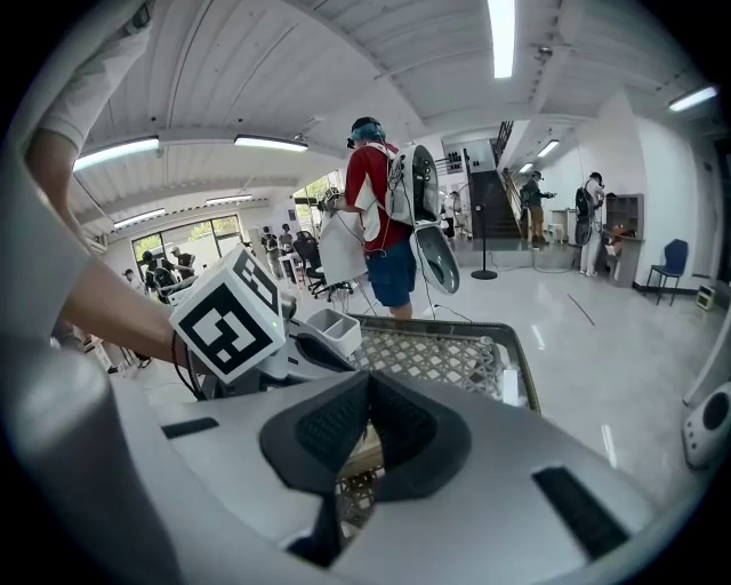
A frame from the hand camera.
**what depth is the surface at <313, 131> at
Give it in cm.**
232.2 cm.

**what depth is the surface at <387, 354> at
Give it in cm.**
39.6 cm.

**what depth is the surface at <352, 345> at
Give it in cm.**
39.6 cm.

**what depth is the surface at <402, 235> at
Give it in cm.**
92.5 cm.

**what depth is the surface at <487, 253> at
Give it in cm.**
271.6 cm.

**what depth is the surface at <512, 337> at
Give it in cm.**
33.7 cm.

